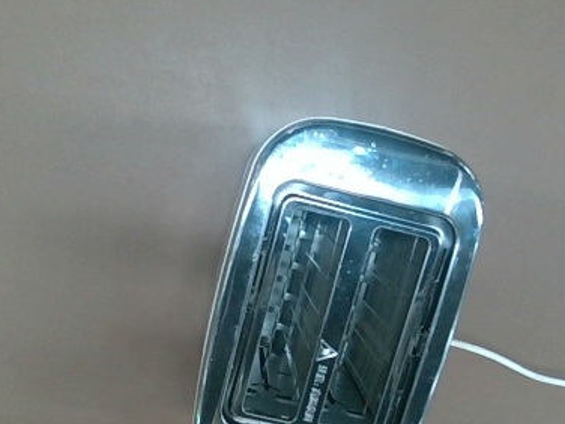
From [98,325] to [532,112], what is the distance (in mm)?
450

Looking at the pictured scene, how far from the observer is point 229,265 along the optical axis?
366mm

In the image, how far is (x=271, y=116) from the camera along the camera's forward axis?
0.535 metres

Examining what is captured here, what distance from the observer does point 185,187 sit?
53.4 centimetres

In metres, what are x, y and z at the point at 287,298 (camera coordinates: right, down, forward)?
(0.003, 0.056, 0.374)

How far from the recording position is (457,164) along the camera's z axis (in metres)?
0.370

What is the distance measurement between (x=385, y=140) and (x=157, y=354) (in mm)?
313

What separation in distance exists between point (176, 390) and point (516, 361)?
0.336 metres

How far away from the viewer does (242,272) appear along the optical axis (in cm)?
36.1

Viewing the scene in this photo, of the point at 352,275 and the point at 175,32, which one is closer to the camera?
the point at 352,275

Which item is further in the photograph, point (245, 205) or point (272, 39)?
point (272, 39)

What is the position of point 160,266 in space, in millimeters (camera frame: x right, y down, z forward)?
(-115, 52, 538)

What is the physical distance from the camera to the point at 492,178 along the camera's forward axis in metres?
0.557

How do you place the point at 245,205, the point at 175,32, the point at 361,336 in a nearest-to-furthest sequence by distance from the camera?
the point at 245,205
the point at 361,336
the point at 175,32

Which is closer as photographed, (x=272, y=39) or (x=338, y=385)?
(x=338, y=385)

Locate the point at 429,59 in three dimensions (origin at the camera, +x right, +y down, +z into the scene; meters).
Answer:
(0.130, -0.135, 0.543)

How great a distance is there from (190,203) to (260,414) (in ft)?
0.735

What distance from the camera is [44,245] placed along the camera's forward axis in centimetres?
52.8

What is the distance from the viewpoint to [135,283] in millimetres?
537

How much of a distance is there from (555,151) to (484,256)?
0.115m

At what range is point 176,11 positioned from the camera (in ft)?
1.709

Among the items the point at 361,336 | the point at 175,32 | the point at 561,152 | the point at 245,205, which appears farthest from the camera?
the point at 561,152

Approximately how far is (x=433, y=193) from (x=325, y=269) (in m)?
0.081
